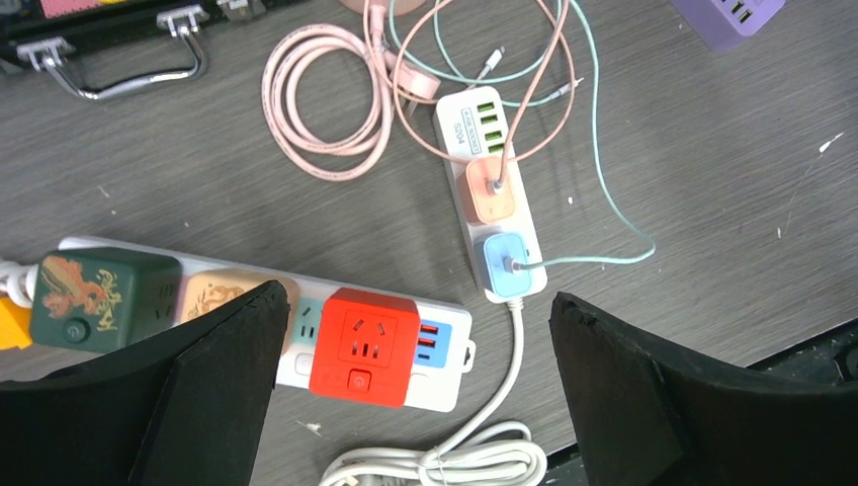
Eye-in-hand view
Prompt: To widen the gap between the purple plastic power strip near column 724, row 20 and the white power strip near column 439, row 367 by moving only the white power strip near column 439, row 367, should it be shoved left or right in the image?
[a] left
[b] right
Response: a

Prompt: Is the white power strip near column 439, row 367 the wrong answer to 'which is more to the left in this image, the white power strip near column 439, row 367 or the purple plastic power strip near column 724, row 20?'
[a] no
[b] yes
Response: a

